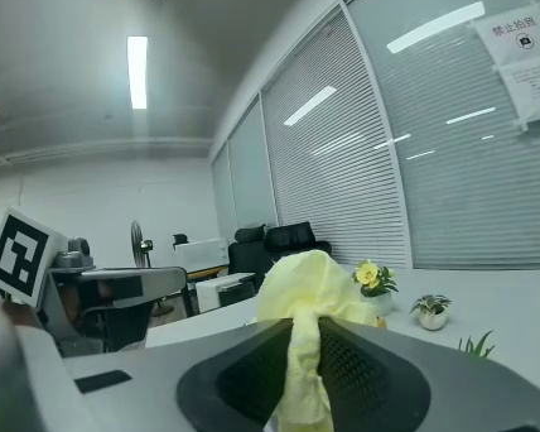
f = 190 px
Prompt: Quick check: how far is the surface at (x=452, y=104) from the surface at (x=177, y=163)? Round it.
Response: approximately 394 centimetres

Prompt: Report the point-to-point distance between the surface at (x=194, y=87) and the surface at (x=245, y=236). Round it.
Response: approximately 230 centimetres

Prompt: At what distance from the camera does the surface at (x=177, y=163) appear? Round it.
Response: approximately 351 centimetres

